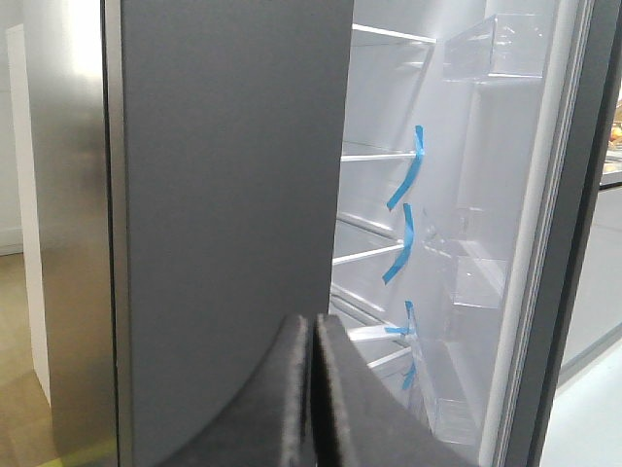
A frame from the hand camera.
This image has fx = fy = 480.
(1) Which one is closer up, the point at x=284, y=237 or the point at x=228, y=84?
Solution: the point at x=228, y=84
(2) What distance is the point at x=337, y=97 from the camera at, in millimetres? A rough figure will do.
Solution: 683 mm
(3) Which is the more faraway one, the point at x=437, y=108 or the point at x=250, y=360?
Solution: the point at x=437, y=108
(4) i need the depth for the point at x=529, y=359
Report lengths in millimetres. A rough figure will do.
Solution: 725 mm
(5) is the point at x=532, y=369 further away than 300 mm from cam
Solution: yes
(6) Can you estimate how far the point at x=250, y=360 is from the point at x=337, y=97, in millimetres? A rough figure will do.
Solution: 408 mm
